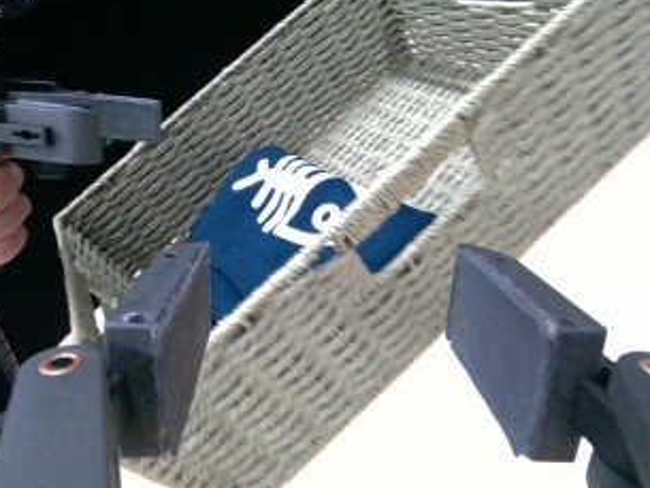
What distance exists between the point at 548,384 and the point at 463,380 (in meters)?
0.210

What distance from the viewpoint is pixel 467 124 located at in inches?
9.08

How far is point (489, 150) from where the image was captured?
0.807 feet

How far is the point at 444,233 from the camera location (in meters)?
0.254

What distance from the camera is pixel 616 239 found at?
0.283 m

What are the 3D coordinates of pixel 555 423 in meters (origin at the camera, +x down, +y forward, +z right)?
(0.027, 0.074, 0.035)

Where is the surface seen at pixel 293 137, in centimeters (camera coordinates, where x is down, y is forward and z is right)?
(-10.8, 46.8, -3.3)

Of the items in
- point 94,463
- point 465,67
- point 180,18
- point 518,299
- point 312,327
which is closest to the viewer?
point 94,463

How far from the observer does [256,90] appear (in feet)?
1.402

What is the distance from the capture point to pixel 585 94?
0.268m

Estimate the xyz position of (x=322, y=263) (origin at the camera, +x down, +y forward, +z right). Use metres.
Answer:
(0.009, 0.217, -0.001)

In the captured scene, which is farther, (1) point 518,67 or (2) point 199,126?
(2) point 199,126

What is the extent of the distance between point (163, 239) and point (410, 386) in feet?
0.894

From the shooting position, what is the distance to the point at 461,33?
42.5 centimetres

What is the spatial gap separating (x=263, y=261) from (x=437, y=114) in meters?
0.223

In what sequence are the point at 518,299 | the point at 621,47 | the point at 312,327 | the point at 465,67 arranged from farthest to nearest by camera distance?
the point at 465,67 > the point at 621,47 > the point at 312,327 > the point at 518,299

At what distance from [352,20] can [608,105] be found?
0.257 metres

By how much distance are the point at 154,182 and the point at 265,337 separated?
251mm

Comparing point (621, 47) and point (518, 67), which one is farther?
point (621, 47)

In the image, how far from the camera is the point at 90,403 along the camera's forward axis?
57 millimetres

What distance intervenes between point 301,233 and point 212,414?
14.2 centimetres

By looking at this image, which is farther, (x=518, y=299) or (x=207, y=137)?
(x=207, y=137)

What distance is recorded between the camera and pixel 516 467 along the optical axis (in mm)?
231
